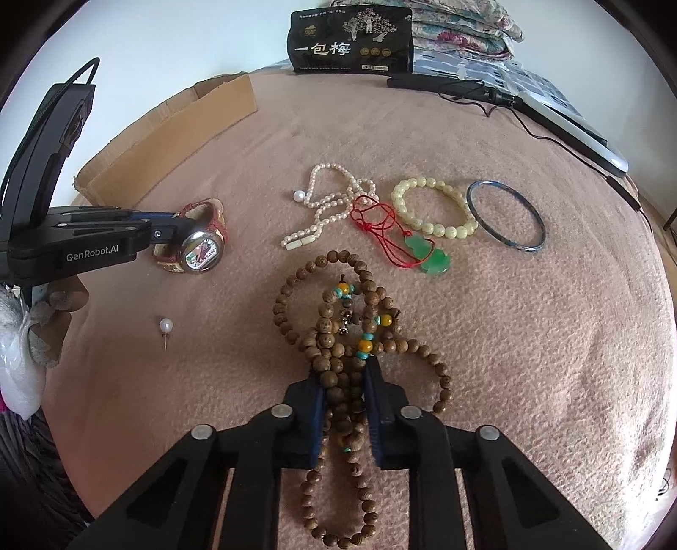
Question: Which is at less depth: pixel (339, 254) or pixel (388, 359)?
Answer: pixel (388, 359)

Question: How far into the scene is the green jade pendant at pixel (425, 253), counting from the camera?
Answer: 6 in

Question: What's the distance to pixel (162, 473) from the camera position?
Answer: 2 in

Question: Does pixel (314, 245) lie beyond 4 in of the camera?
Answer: yep

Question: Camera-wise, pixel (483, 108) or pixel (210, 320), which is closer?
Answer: pixel (210, 320)

